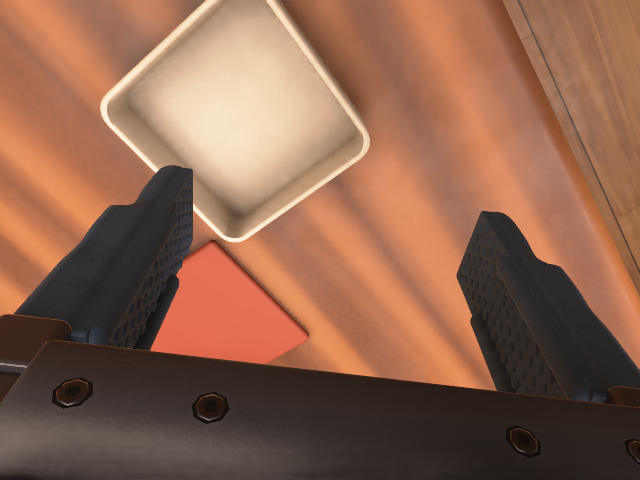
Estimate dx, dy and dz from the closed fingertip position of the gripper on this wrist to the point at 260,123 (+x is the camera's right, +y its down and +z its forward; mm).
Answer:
(-35, -54, 73)

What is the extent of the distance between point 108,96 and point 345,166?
0.107 m

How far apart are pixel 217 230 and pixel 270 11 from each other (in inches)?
4.12

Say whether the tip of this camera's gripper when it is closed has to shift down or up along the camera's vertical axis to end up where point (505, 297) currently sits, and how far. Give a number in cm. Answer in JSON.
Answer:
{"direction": "down", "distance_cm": 2.1}

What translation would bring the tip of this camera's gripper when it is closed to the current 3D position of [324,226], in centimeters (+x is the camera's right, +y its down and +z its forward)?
(-0.2, -0.3, 10.7)

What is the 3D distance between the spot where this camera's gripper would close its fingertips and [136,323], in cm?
7.2

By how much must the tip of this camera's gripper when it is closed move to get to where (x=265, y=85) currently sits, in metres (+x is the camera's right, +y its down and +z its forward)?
(-0.031, -0.070, 0.064)

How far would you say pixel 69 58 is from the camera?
0.212 m

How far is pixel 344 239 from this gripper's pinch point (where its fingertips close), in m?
0.112

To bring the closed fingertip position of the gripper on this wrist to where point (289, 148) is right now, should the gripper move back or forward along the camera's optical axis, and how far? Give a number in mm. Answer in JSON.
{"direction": "forward", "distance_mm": 80}

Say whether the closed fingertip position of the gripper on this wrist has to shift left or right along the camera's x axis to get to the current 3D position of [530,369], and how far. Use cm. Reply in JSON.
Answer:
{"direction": "right", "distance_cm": 4.6}

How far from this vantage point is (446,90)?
223 millimetres

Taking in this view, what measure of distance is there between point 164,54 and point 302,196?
87 mm

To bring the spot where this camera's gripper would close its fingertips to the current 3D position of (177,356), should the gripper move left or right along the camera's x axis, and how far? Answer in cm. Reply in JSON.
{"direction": "left", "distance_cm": 2.6}

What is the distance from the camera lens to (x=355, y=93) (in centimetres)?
22.3

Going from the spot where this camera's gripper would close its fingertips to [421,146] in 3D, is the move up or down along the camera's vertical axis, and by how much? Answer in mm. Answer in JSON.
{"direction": "up", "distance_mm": 45}

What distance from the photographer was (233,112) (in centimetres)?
22.3

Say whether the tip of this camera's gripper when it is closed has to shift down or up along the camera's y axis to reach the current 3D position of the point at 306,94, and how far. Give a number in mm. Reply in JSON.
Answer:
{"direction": "up", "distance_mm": 67}

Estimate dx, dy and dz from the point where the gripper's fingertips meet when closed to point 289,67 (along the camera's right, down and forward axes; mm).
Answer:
(-19, -77, 60)

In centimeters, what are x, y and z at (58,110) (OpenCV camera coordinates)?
(-13.1, -6.5, 22.4)
